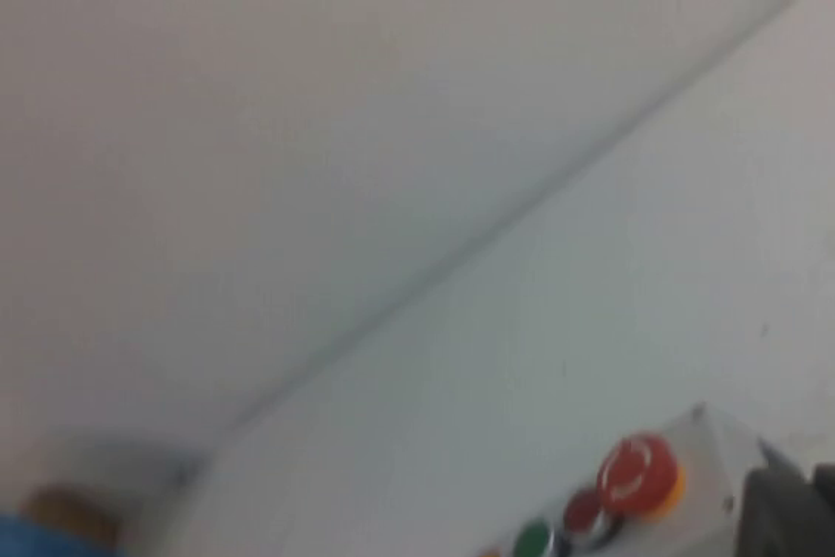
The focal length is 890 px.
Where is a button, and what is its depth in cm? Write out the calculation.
Location: (639, 476)
Endpoints: (597, 486), (677, 466)
Size in pixels = √((677 − 597)² + (486 − 466)²) = 82 px
Actual size ≈ 3.7 cm
Depth = focal length × actual size ÷ size in pixels = 890 × 3.7 ÷ 82 = 40.2 cm
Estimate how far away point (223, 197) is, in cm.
83.9
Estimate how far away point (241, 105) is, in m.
0.77
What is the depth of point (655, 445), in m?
0.38
